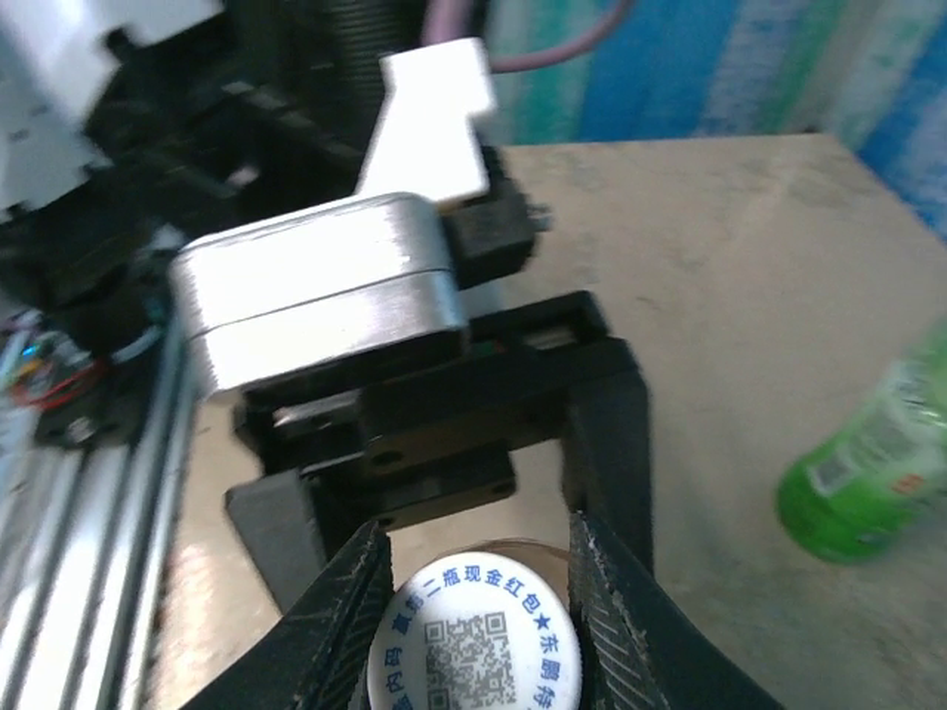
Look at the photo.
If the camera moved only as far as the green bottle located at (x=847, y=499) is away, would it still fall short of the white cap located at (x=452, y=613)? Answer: no
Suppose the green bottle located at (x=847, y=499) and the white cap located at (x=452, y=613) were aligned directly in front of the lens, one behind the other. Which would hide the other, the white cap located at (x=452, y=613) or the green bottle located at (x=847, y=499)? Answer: the white cap
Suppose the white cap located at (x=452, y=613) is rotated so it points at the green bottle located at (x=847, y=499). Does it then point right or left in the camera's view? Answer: right
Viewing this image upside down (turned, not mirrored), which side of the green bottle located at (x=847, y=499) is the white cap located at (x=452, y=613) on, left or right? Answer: right
